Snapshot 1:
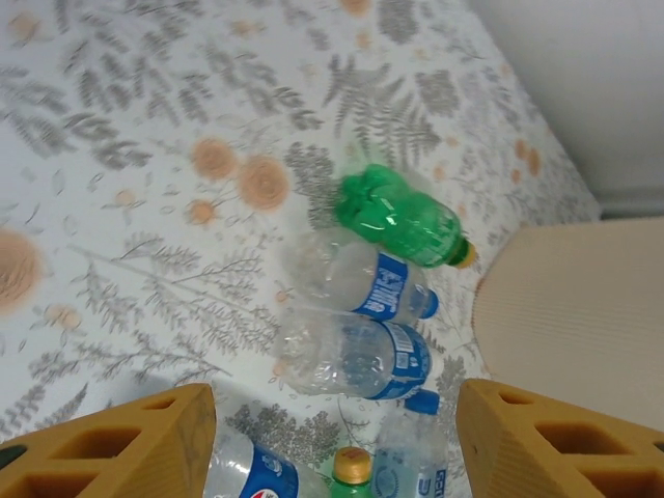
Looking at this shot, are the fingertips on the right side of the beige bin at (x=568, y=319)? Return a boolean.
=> false
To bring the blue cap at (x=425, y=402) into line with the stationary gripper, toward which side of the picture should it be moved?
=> left
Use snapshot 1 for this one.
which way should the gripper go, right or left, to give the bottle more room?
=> left
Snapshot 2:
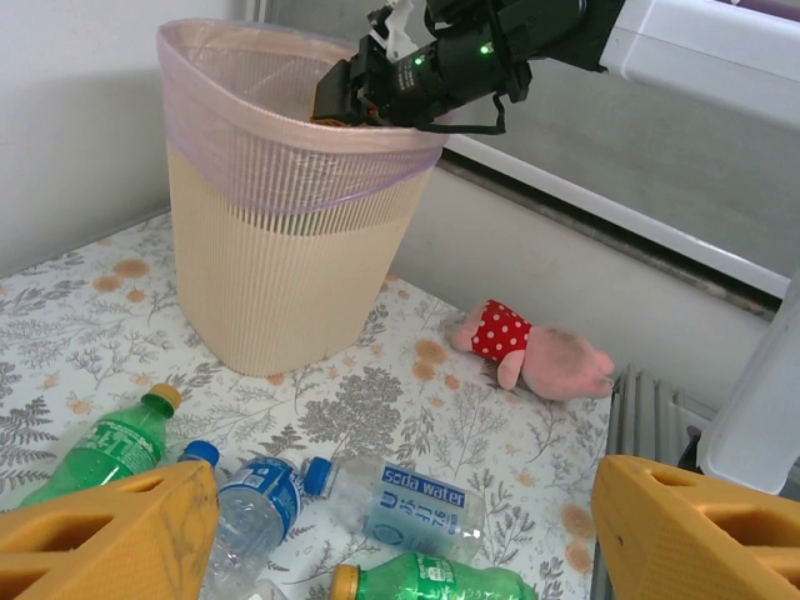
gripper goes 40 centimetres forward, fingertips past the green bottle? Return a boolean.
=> true
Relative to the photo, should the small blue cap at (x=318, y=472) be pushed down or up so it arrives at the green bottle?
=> down
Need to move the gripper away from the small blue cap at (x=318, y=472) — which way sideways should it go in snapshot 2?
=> right
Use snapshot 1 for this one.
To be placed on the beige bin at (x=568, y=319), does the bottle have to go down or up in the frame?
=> up
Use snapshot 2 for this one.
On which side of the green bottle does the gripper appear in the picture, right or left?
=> left
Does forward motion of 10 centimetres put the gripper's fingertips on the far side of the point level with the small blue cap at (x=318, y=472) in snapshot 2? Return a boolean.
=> false
